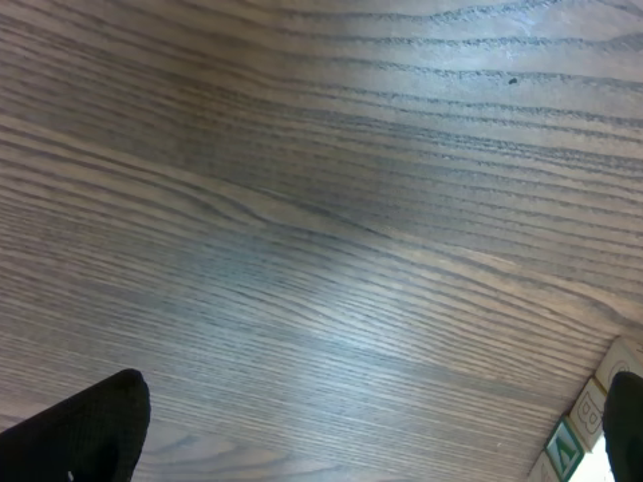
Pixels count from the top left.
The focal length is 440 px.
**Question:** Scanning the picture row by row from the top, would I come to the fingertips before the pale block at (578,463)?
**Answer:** Yes.

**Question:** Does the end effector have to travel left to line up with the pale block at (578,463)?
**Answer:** no

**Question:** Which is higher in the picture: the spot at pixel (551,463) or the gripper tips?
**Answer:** In the picture, the gripper tips appear higher than the spot at pixel (551,463).

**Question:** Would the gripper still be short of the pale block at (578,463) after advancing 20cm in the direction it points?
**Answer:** no

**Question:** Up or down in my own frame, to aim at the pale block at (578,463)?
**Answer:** Down, in the camera frame.

